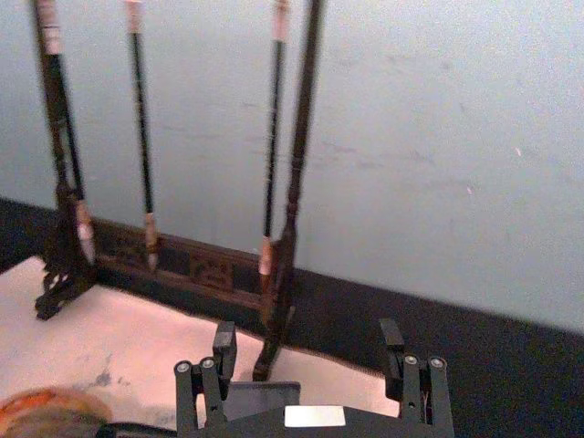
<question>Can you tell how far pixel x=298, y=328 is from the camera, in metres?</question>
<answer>Around 0.416 metres.</answer>
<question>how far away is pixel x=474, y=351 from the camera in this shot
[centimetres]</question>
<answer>It's 39.5 centimetres away.</answer>
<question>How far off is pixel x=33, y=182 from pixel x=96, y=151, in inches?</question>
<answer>I'd say 7.0 inches.</answer>
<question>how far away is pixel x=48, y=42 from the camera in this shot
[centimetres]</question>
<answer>It's 30.8 centimetres away.</answer>
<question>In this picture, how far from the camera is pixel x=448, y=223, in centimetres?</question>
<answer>Its depth is about 44.0 centimetres.</answer>
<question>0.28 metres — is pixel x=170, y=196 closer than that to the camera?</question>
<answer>No</answer>
